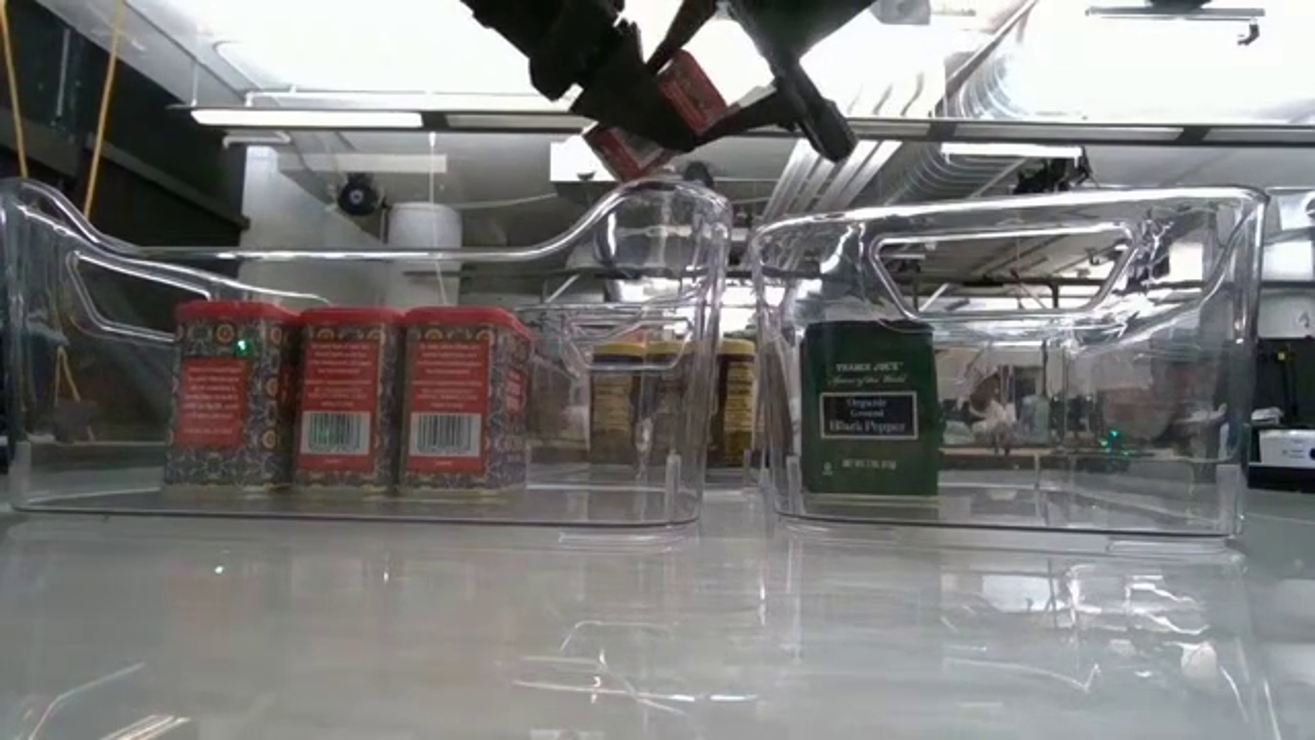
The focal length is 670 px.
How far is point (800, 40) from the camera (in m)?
0.397
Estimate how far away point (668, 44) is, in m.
0.406
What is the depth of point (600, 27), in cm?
32.9
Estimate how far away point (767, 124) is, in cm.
42.2
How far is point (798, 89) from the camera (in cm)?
43.2
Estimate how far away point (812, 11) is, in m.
0.391
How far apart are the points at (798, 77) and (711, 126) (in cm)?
6.3
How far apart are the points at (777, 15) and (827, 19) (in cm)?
3.1
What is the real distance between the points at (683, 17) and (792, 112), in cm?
9.0
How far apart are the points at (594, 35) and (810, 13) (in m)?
0.142
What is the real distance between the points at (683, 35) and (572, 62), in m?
0.099
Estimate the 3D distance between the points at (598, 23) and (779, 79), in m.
0.148
